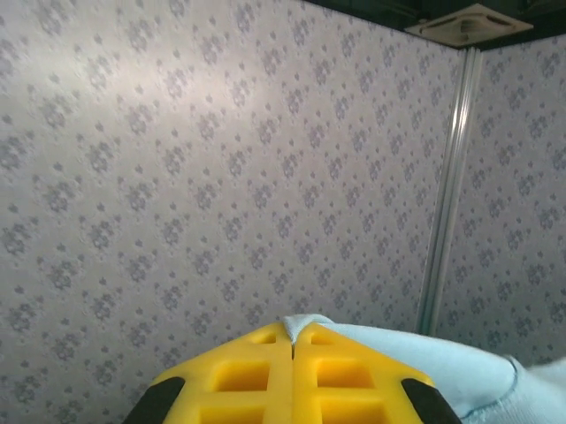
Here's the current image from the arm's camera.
### camera to the point at (x=215, y=400) distance pls
I'd estimate 0.058 metres.

### Can you measure the point at (x=63, y=265) to the point at (x=432, y=88)?
Roughly 0.885 metres in a straight line.

### Would you say the point at (x=63, y=265) lies more than 1 metre from where the camera is?
no

